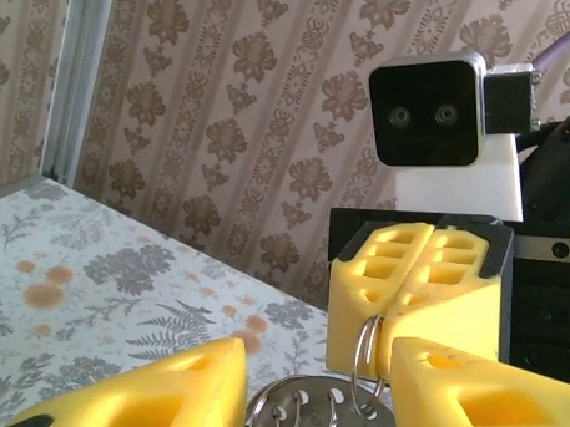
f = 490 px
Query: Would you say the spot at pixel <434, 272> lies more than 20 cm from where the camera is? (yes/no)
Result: no
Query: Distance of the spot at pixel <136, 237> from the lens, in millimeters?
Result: Estimated at 728 mm.
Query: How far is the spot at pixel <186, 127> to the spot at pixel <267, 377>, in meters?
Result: Looks like 0.393 m.
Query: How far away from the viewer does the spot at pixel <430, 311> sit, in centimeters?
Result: 11.9 cm or so.
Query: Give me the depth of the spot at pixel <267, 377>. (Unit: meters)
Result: Somewhere near 0.581 m.
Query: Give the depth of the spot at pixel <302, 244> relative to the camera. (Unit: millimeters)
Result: Around 772 mm.
